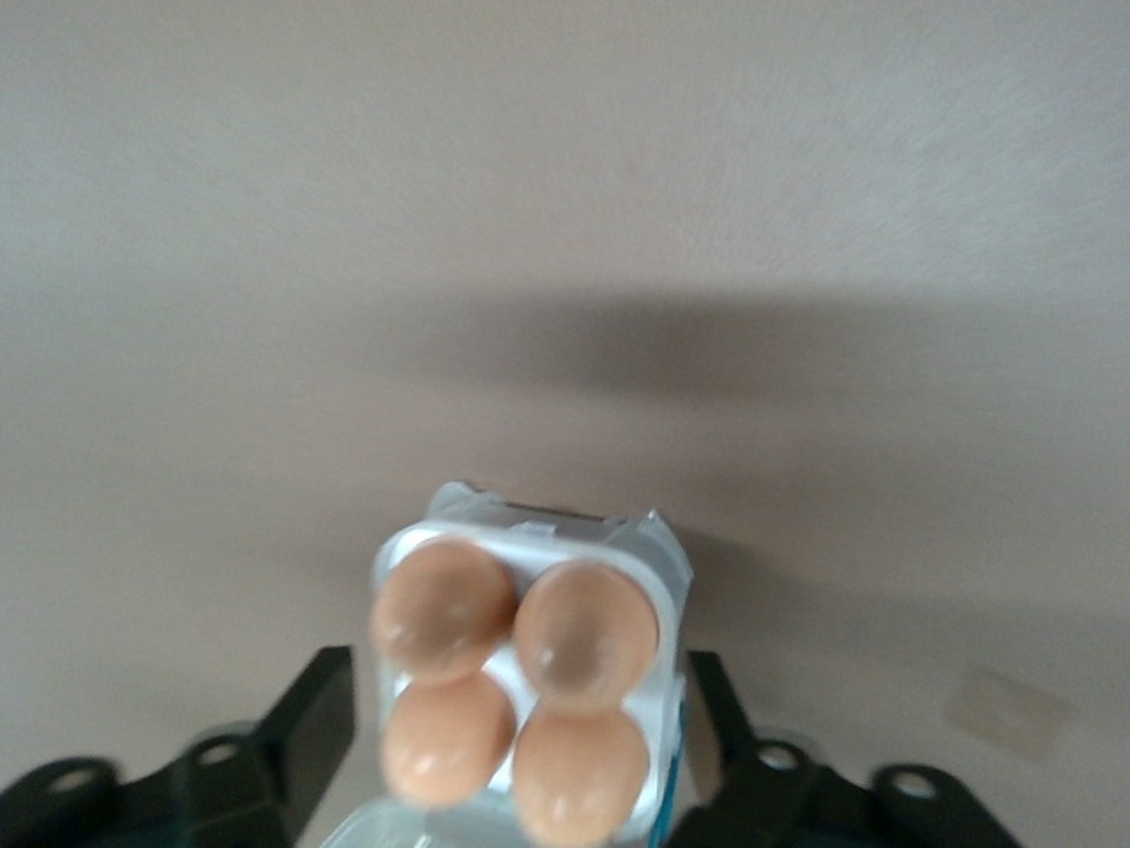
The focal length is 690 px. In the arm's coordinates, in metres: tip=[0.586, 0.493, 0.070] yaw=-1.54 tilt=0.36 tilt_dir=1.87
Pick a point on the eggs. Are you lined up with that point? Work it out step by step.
Eggs: pixel (583, 633)
Where the gripper would land: (554, 634)
Offset right in the picture ≈ 0.007 m
Offset up in the picture ≈ 0.001 m
Picture right, in the arm's axes = (cos(yaw), sin(yaw)) = (cos(-1.54), sin(-1.54)) = (0.031, -1.000)
Picture up, in the arm's axes = (-sin(yaw), cos(yaw)) = (1.000, 0.031)
Move = offset right × picture right + offset up × picture up = 0.007 × (0.031, -1.000) + 0.001 × (1.000, 0.031) = (0.001, -0.007) m
Target = tip + move = (0.586, 0.493) + (0.001, -0.007) = (0.587, 0.486) m
Length of the move = √(0.001² + (-0.007)²) = 0.007 m
Lined up (within 0.02 m)? 0.007 < 0.02, so yes
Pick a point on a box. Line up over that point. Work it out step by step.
Box: pixel (668, 569)
Where the gripper would land: (554, 634)
Offset right in the picture ≈ 0.023 m
Offset up in the picture ≈ 0.005 m
Picture right, in the arm's axes = (cos(yaw), sin(yaw)) = (cos(-1.54), sin(-1.54)) = (0.031, -1.000)
Picture up, in the arm's axes = (-sin(yaw), cos(yaw)) = (1.000, 0.031)
Move = offset right × picture right + offset up × picture up = 0.023 × (0.031, -1.000) + 0.005 × (1.000, 0.031) = (0.006, -0.023) m
Target = tip + move = (0.586, 0.493) + (0.006, -0.023) = (0.592, 0.470) m
Length of the move = √(0.006² + (-0.023)²) = 0.024 m
Lined up already (within 0.02 m)? 0.024 ≥ 0.02, so no
